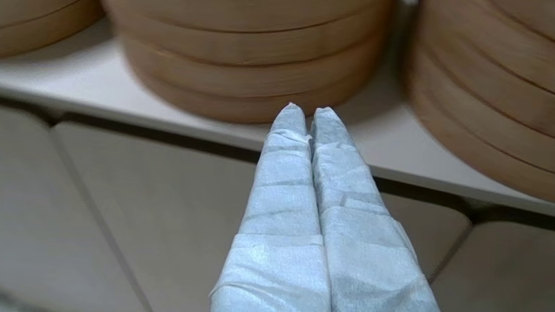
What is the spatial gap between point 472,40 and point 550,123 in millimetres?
77

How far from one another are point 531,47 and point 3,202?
28.31 inches

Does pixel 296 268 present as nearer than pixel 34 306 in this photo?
Yes

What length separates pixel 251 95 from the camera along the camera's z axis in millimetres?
373

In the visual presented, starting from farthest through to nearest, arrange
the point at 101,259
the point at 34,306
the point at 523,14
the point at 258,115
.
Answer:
the point at 34,306 → the point at 101,259 → the point at 258,115 → the point at 523,14

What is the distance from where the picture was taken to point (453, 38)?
328 mm

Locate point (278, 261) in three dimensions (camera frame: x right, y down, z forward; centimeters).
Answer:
(0.0, 1.9, 8.2)

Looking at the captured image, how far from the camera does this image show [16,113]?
0.46 meters

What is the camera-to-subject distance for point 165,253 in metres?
0.66

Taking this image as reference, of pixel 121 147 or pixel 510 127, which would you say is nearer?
pixel 510 127

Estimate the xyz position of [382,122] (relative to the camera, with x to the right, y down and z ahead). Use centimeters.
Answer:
(9.4, -3.1, 40.3)

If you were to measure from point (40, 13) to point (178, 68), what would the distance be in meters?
0.17

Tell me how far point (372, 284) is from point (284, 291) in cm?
1.6

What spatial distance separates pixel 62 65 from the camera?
0.44m

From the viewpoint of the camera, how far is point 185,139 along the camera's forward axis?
430mm

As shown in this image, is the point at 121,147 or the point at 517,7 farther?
the point at 121,147

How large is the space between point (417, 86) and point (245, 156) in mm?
167

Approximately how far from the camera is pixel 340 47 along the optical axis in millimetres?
357

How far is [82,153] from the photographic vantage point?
1.599 ft

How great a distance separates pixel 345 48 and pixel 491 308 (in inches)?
14.11

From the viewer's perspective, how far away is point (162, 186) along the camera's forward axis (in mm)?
498

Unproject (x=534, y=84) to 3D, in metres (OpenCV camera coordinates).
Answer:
(0.171, -0.047, 0.297)

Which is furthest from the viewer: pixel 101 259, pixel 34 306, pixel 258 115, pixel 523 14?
pixel 34 306
